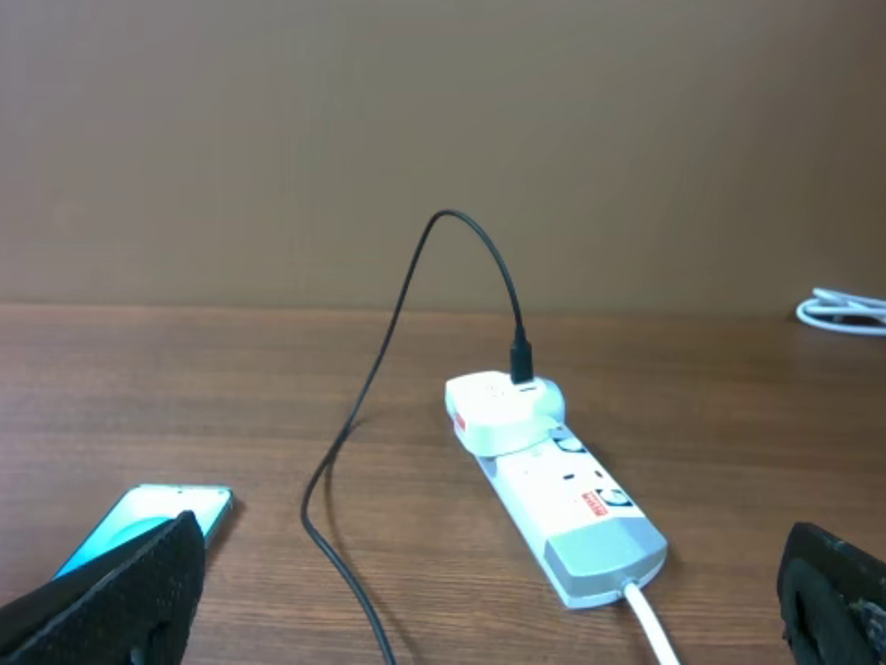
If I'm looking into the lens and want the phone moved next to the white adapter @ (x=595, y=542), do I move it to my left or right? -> left
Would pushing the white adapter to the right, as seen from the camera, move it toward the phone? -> no
